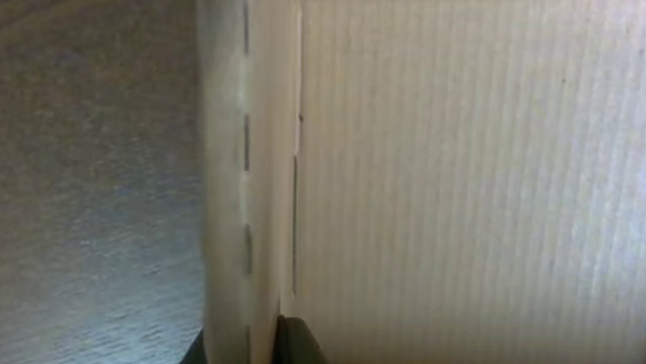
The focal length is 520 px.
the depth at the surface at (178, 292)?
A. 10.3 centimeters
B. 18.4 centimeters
B.
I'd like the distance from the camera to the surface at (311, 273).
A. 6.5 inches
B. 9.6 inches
A.
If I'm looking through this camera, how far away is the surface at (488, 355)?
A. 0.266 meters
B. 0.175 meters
B.
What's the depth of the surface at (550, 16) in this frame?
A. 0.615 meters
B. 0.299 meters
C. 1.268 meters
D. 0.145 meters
D.
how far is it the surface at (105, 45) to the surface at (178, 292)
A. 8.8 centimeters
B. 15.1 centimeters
A.
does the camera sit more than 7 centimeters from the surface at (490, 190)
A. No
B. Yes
B.
